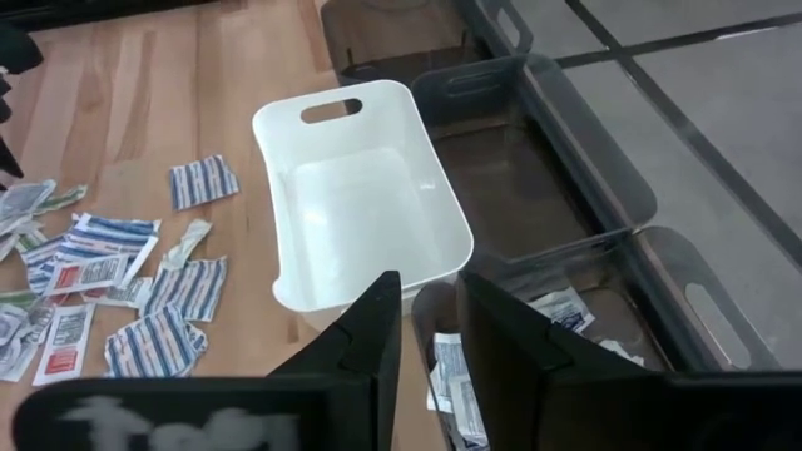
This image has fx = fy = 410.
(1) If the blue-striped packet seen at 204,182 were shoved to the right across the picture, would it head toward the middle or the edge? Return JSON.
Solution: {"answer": "the middle"}
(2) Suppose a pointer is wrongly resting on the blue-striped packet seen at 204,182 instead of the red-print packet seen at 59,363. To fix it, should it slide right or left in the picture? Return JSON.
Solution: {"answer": "left"}
